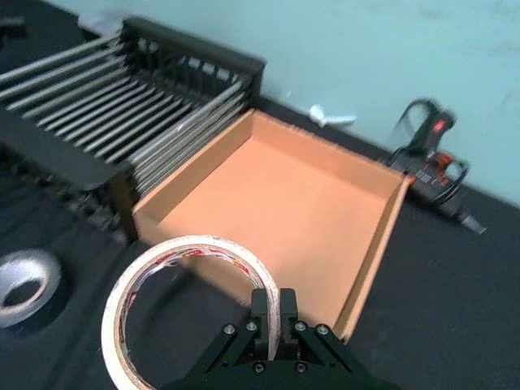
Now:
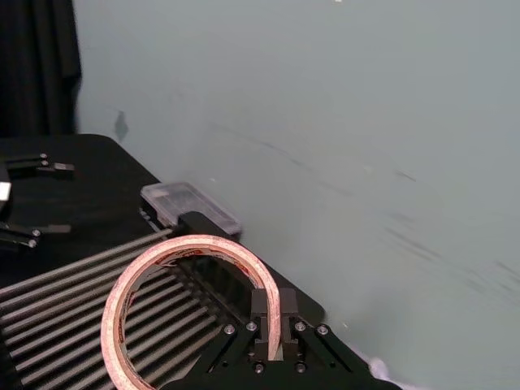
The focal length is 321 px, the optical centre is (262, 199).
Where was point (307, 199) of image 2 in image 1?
out of view
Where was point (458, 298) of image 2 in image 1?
[364, 25]
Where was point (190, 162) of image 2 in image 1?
out of view
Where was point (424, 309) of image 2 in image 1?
[342, 48]
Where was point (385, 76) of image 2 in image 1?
out of view
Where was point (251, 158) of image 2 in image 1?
out of view
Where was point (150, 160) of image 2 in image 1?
[74, 0]
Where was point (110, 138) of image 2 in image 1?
out of view
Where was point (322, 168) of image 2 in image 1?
out of view
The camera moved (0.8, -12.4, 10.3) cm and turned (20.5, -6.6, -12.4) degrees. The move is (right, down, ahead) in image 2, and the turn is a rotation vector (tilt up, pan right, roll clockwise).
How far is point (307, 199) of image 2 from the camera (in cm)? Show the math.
In image 1: out of view, so can't triangulate
Depth by eye ≈ 40.0 cm
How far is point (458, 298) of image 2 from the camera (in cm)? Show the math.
In image 1: (364, 25)
Lens distortion: small
With the camera's turn undone = (364, 25) rotated by (-20.5, 6.6, 12.4) degrees = (415, 176)
Shift in y = 176 - 298 = -122 px
Pixels from centre = 176 - 199 = -23 px
Depth = (focal length × move down - pixels from centre × move ahead) / shift = (321 × (-12.4) - (-23) × 10.3) / (-122) = (-3980.4 - (-236.9)) / (-122) = -3743.5 / (-122) = 30.7 cm
